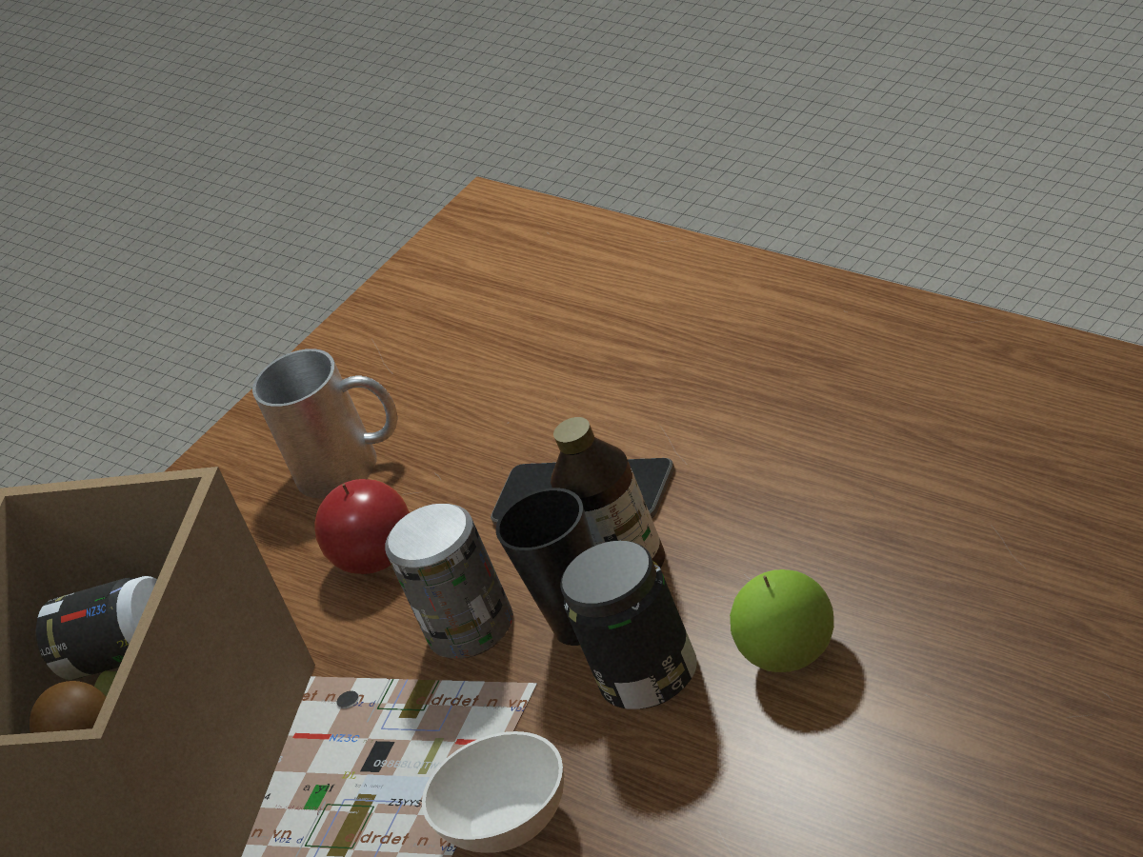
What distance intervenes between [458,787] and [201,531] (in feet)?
0.931

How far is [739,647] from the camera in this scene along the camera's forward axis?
306.9 cm

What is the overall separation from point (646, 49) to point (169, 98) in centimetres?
74.1

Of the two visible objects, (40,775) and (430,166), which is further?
(430,166)

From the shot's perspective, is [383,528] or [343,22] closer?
[383,528]

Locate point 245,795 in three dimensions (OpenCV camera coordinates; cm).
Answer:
(-25.7, 28.9, 314.2)

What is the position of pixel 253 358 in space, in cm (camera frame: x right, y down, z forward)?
(-40.7, -9.0, 511.7)

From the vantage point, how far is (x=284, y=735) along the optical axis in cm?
321.5

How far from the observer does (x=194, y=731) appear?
3.073m

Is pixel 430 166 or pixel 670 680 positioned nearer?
pixel 670 680

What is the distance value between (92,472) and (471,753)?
2037mm

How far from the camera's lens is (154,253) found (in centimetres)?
538.4

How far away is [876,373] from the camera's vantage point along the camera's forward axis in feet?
10.958

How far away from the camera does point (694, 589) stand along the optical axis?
320.1 centimetres

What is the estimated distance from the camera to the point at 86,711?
3092mm

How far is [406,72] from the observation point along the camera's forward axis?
5.534m

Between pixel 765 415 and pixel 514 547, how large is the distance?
31.8 centimetres
